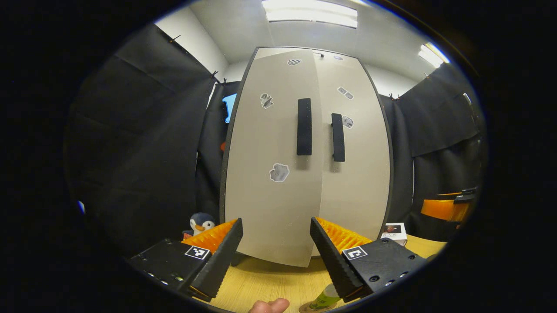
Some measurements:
Question: For this image, determine the depth of point (365,116). (Unit: centimetres)
Answer: 36.5

Question: Does point (259,120) fall at a range of less than 20 centimetres from the camera?
Answer: no

Question: Say the depth of point (381,208). (Unit: centimetres)
Answer: 31.4

Question: Give the range difference of point (372,150) relative to point (312,174). (Unit: centimetres)
Answer: 5.6

Question: In the actual world, point (259,120) is how far from point (324,114) (centimetres)?
Answer: 18.2

Question: What's the distance between point (276,144) and point (372,150) (centimetres)?
Answer: 27.6

